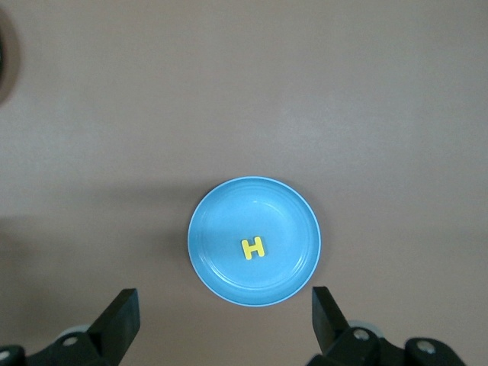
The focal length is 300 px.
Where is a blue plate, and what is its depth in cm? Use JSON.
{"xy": [255, 232], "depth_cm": 45.3}
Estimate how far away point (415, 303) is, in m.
0.45
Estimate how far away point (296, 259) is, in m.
0.45
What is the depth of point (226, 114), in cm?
45.1
